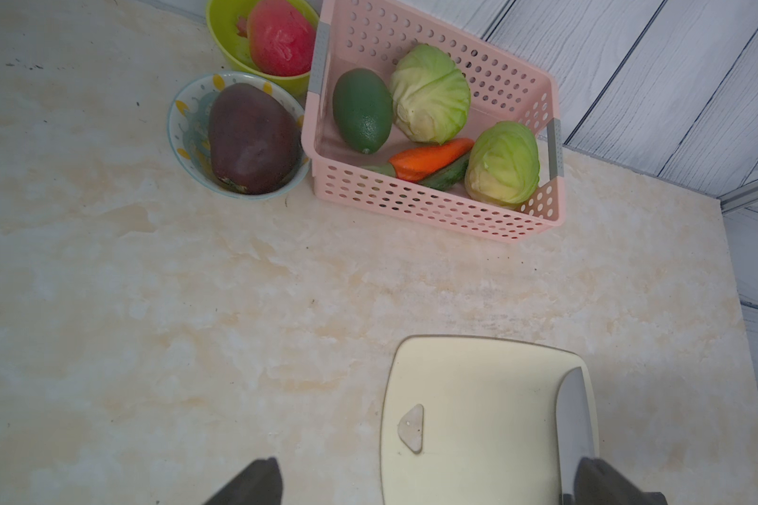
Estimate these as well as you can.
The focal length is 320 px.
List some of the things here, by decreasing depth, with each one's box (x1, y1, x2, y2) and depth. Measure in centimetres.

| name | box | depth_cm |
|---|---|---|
| green cucumber | [418, 151, 471, 191] | 39.6 |
| orange carrot | [389, 138, 473, 182] | 37.6 |
| green cabbage | [465, 121, 540, 209] | 36.1 |
| green cabbage | [389, 44, 471, 144] | 35.3 |
| white patterned bowl | [167, 71, 310, 200] | 28.4 |

